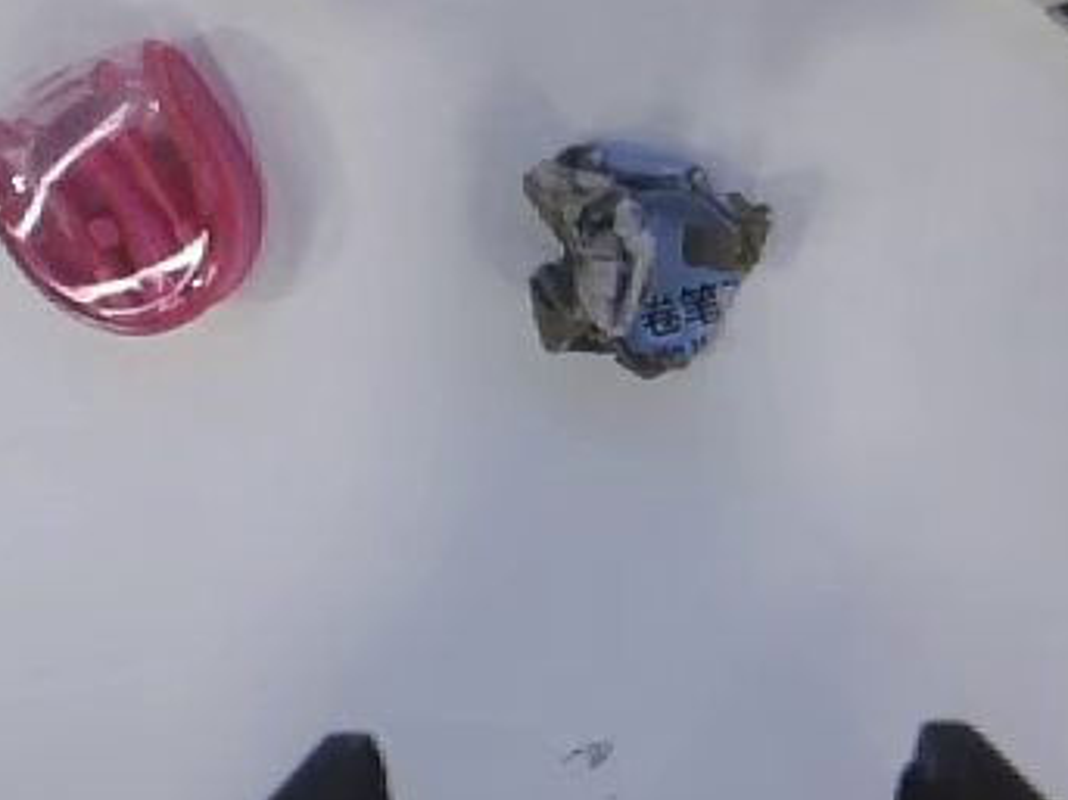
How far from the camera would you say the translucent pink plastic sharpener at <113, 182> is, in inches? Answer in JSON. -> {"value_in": 9.1}
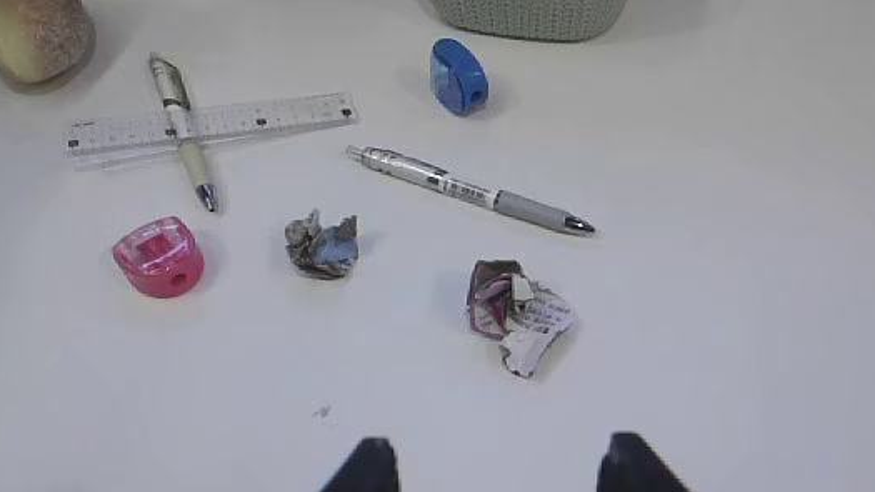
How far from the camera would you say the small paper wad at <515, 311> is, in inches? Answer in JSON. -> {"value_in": 15.3}
